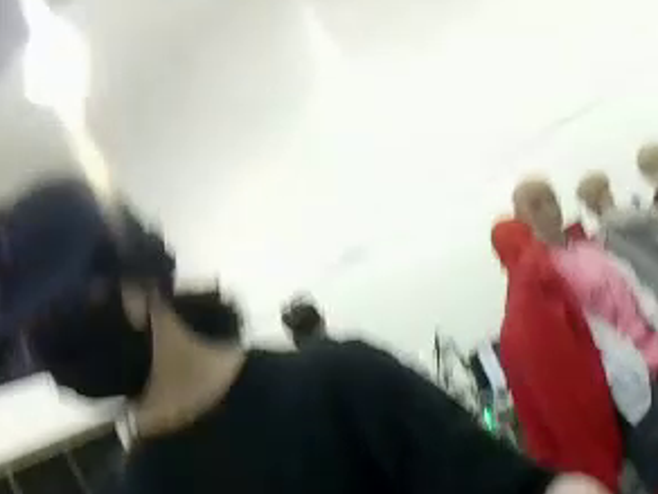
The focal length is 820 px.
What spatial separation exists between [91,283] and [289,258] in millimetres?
5555

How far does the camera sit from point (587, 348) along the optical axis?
2.234 metres

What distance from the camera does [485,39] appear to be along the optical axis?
5.642m

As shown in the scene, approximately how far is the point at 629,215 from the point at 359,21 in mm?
3322

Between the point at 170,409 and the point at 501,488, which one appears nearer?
the point at 501,488

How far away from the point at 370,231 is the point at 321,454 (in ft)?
17.603

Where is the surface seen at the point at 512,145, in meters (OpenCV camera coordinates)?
(1.284, -0.740, 5.645)

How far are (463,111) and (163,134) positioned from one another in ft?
7.987

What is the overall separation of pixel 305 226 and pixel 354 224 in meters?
0.399

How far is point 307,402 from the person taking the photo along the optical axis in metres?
0.766

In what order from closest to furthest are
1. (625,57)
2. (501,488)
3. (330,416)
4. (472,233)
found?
(501,488) < (330,416) < (625,57) < (472,233)

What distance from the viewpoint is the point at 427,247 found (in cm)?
594.9

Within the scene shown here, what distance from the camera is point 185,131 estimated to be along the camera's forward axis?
255.06 inches

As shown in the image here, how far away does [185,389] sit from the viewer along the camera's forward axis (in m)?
0.798

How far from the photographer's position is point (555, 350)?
221.7cm

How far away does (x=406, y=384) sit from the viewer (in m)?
0.763

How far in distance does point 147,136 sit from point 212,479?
6.102m

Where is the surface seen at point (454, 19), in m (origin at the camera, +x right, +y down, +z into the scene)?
(0.862, -1.669, 5.701)

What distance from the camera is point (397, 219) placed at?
236.59 inches

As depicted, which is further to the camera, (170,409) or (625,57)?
(625,57)

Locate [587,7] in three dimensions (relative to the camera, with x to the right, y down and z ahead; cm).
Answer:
(175.7, -173.6, 537.9)

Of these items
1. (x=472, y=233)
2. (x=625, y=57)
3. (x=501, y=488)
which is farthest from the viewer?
(x=472, y=233)

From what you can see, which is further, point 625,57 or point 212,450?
point 625,57
